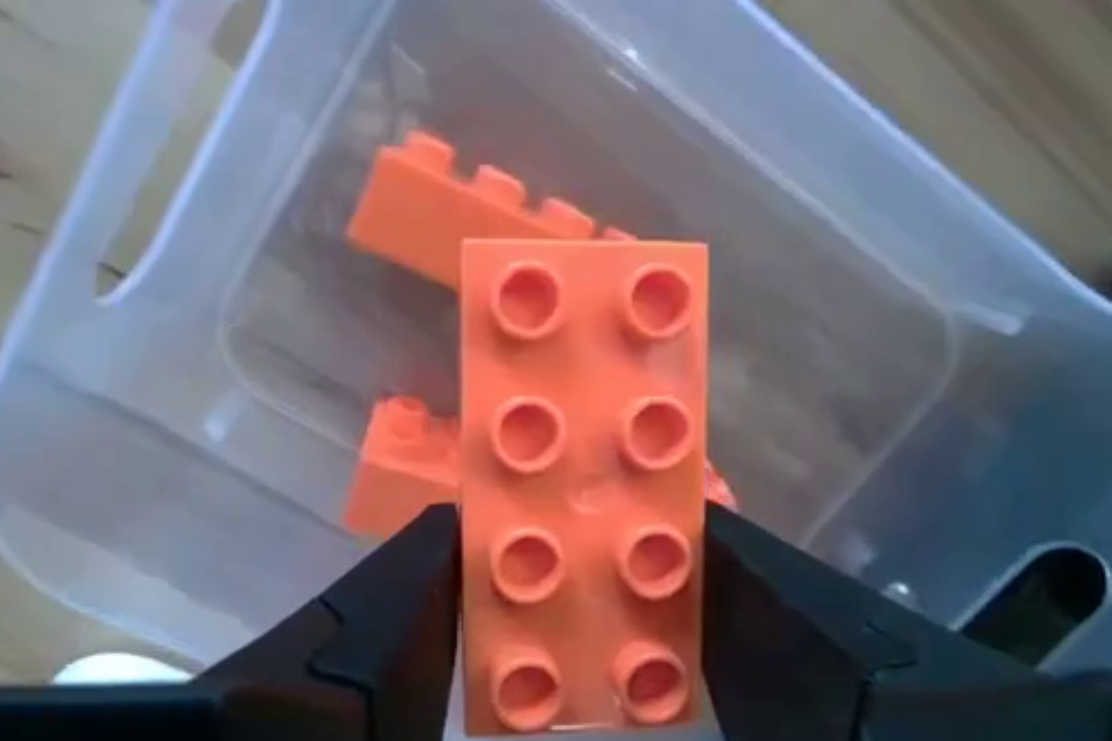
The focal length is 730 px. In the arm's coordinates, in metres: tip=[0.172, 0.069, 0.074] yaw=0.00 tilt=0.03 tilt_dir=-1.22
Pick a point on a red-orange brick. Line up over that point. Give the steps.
Red-orange brick: pixel (581, 487)
Going straight down, the gripper lands at: (575, 532)
Offset right in the picture ~ -0.001 m
Offset up in the picture ~ 0.014 m
Picture right, in the arm's axes = (cos(yaw), sin(yaw)) = (cos(0.00), sin(0.00)) = (1.000, 0.000)
Picture up, in the arm's axes = (-sin(yaw), cos(yaw)) = (0.000, 1.000)
Move = offset right * picture right + offset up * picture up = -0.001 * (1.000, 0.000) + 0.014 * (0.000, 1.000) = (-0.001, 0.014) m
Goal = tip + move = (0.172, 0.069) + (-0.001, 0.014) = (0.171, 0.083) m
Length of the move = sqrt((-0.001)**2 + 0.014**2) = 0.014 m
Lined up before the move (within 0.02 m)? 0.014 < 0.02, so yes
